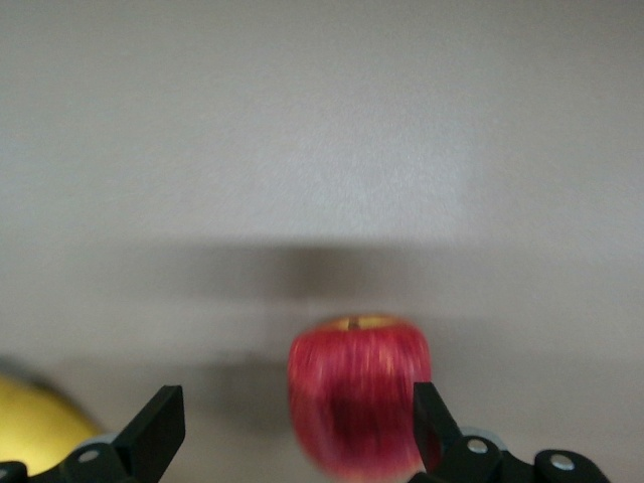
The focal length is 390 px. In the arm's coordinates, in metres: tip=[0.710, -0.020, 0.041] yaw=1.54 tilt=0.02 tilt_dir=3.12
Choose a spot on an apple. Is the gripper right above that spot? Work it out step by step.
Apple: at (359, 392)
Going straight down, the gripper lands at: (300, 393)
Error right in the image ≈ 0.024 m
Error up in the image ≈ 0.003 m
Image right, in the arm's axes = (cos(yaw), sin(yaw)) = (cos(1.54), sin(1.54)) = (0.031, 1.000)
Image up, in the arm's axes = (-sin(yaw), cos(yaw)) = (-1.000, 0.031)
Move = error right × image right + error up × image up = 0.024 × (0.031, 1.000) + 0.003 × (-1.000, 0.031) = (-0.002, 0.024) m
Target = tip + move = (0.710, -0.020) + (-0.002, 0.024) = (0.708, 0.004) m
Length of the move = √((-0.002)² + 0.024²) = 0.024 m
Lined up (within 0.02 m)? 0.024 ≥ 0.02, so no
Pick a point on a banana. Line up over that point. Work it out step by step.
Banana: at (35, 428)
Going straight down, the gripper lands at: (300, 393)
Error right in the image ≈ -0.131 m
Error up in the image ≈ -0.026 m
Image right, in the arm's axes = (cos(yaw), sin(yaw)) = (cos(1.54), sin(1.54)) = (0.031, 1.000)
Image up, in the arm's axes = (-sin(yaw), cos(yaw)) = (-1.000, 0.031)
Move = error right × image right + error up × image up = -0.131 × (0.031, 1.000) + (-0.026) × (-1.000, 0.031) = (0.022, -0.132) m
Target = tip + move = (0.710, -0.020) + (0.022, -0.132) = (0.732, -0.152) m
Length of the move = √(0.022² + (-0.132)²) = 0.134 m
Already lined up (within 0.02 m)? 0.134 ≥ 0.02, so no
